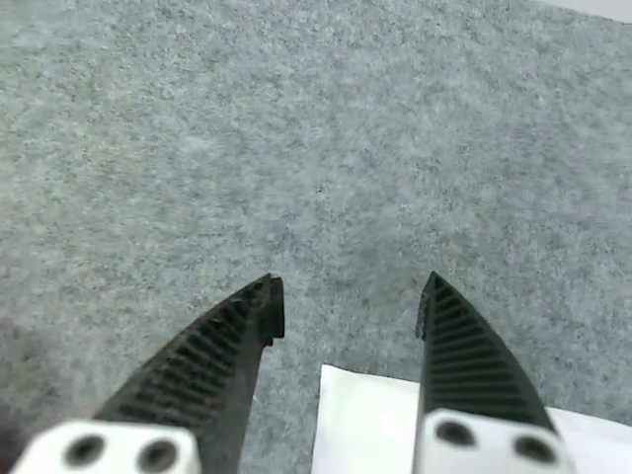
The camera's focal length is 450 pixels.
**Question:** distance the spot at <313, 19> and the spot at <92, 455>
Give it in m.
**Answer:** 0.206 meters

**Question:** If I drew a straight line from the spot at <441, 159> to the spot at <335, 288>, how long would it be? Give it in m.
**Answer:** 0.081 meters

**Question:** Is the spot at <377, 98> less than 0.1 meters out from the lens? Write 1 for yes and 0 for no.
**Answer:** 0

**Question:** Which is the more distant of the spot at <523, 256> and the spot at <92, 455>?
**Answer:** The spot at <523, 256>

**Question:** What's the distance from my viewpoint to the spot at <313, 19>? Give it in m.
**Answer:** 0.220 meters

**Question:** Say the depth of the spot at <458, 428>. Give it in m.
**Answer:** 0.078 meters

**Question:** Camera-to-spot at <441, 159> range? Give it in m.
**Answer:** 0.214 meters

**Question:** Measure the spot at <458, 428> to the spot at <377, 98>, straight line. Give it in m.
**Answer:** 0.169 meters

